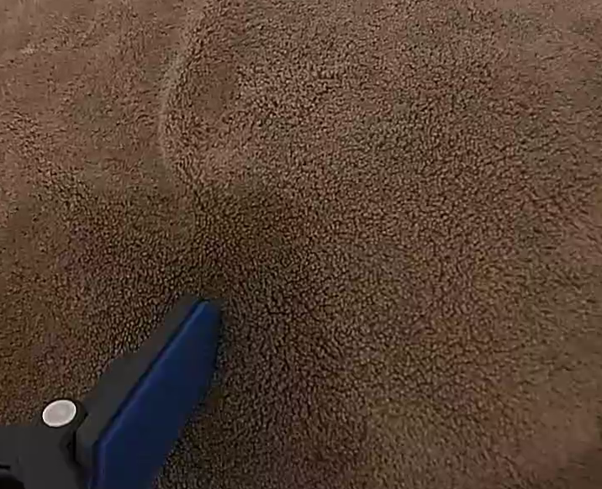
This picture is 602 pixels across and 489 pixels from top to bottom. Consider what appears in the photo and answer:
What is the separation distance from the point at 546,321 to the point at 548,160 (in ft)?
0.132

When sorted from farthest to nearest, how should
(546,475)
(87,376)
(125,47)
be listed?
(125,47), (87,376), (546,475)

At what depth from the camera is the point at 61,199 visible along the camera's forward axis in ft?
0.459

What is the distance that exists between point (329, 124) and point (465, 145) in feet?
0.116

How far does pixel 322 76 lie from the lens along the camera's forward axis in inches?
5.47

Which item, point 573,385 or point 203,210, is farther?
point 203,210

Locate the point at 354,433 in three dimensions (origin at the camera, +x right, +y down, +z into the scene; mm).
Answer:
(9, 38, 98)

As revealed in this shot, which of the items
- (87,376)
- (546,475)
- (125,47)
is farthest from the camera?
(125,47)

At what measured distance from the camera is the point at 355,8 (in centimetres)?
14.9

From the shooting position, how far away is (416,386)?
9.9 cm

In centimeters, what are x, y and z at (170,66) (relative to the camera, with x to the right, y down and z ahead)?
(-4.4, -5.4, 15.5)

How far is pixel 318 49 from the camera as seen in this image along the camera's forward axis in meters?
0.144

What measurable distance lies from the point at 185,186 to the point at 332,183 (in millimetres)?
39

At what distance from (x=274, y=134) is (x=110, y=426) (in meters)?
0.084

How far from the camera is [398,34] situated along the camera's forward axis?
0.140m

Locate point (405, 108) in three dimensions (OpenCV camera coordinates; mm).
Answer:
(26, -35, 127)

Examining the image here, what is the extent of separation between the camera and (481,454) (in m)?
0.090

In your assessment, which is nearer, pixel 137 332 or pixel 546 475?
pixel 546 475

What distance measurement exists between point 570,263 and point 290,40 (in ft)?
0.335

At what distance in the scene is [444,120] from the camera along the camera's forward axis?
12.3 centimetres

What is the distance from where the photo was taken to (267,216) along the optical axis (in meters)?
0.122

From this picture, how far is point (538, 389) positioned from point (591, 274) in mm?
28

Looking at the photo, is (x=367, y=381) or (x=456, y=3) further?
(x=456, y=3)
